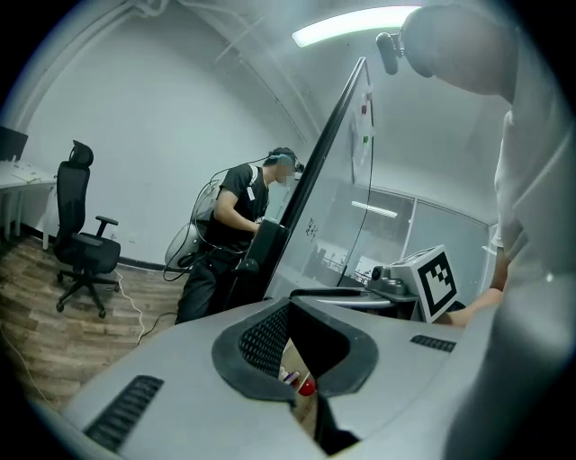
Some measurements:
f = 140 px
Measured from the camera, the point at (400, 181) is 1.57 m away.
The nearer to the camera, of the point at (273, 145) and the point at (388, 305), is the point at (388, 305).
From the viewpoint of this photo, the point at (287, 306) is 0.10 m away.
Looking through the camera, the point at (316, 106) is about 1.99 m away.
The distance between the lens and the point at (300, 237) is 0.20 m.
